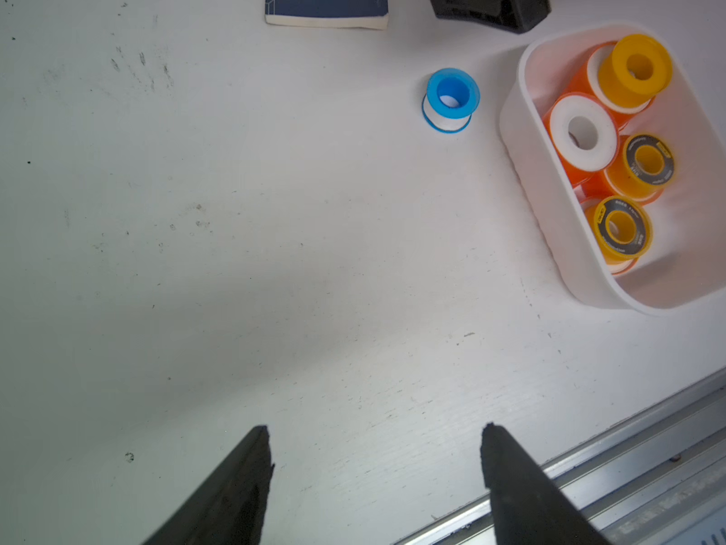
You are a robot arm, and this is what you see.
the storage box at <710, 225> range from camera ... 26.0 cm
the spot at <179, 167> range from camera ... 29.7 cm
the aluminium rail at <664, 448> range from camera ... 25.7 cm
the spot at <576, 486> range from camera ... 25.1 cm
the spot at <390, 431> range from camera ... 25.6 cm
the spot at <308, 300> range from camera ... 27.4 cm
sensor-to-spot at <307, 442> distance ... 25.4 cm
